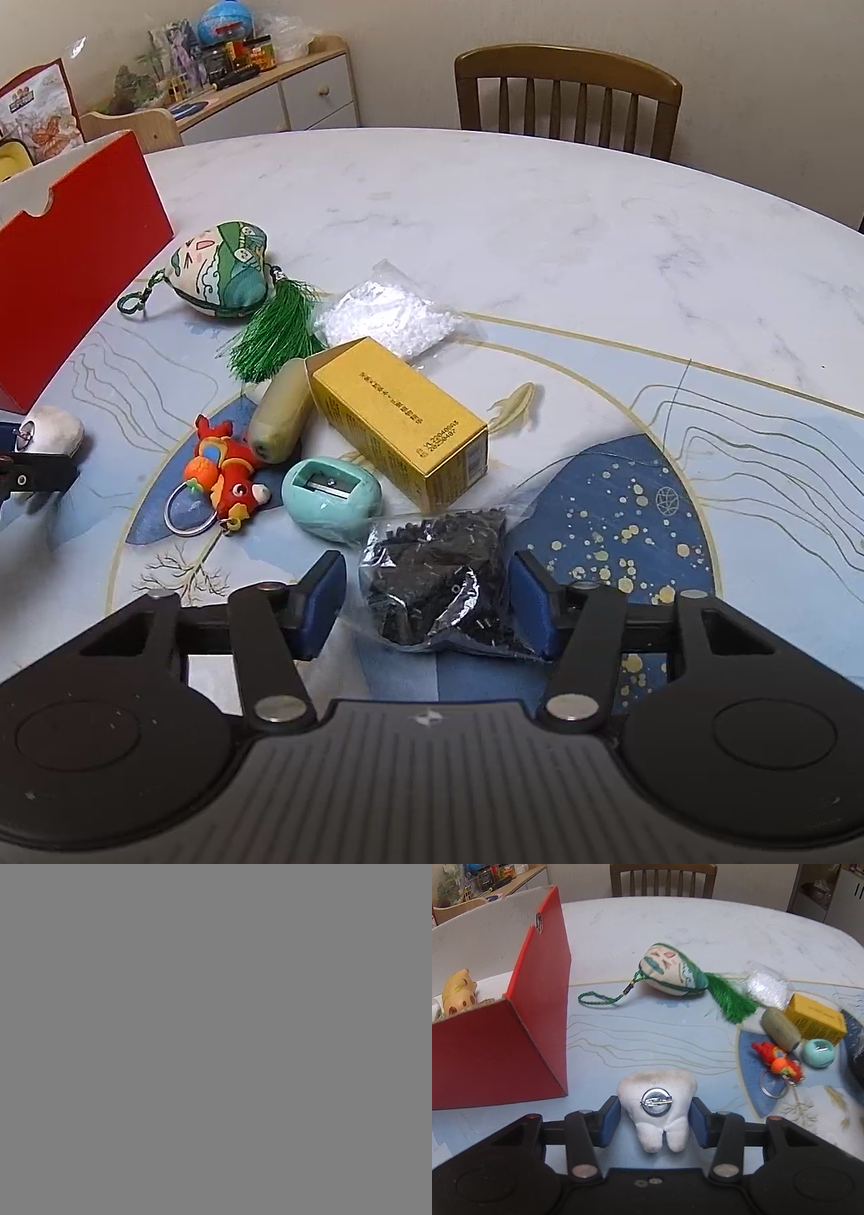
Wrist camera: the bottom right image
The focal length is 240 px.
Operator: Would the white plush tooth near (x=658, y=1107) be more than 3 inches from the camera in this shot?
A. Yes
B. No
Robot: A. Yes
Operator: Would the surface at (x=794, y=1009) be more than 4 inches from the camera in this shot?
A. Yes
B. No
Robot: A. Yes
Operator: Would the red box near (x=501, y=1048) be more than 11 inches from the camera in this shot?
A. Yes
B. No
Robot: B. No
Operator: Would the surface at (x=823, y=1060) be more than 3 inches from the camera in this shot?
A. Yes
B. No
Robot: A. Yes
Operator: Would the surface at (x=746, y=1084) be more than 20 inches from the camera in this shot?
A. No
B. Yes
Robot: A. No
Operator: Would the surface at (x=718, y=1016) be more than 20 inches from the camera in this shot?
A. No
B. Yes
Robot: A. No
